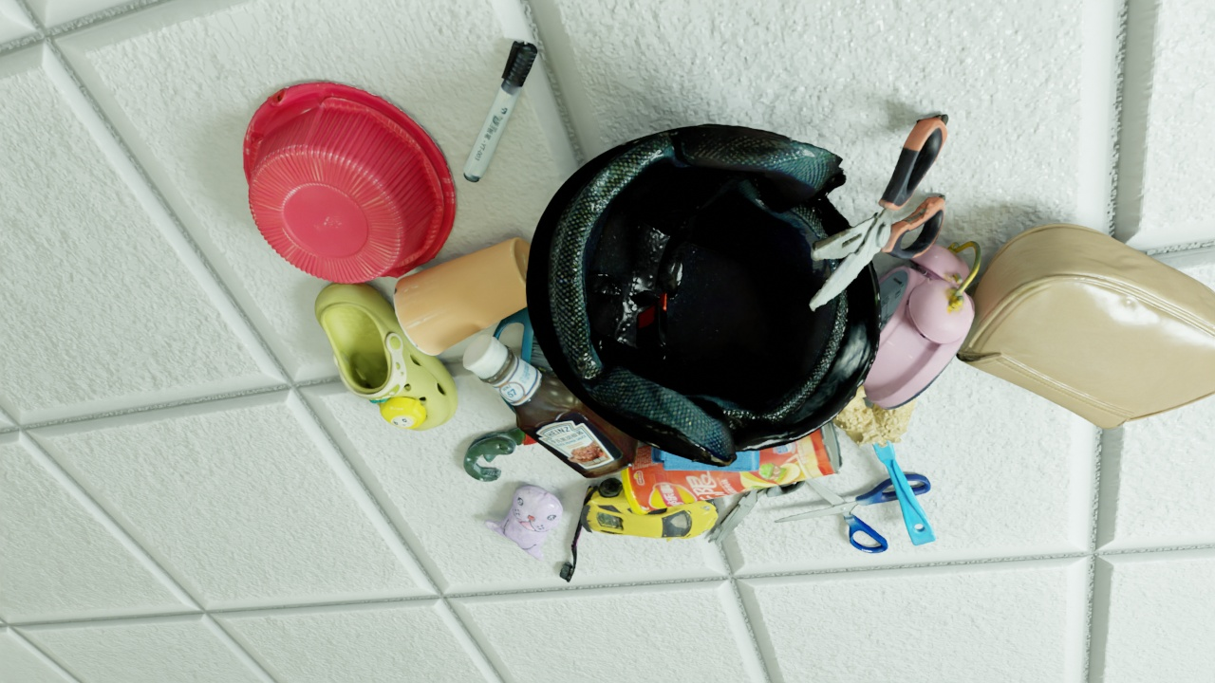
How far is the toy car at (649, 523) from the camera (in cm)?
98.0
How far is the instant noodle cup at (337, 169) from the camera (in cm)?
74.7
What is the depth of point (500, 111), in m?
0.689
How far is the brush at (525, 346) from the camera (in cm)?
84.2
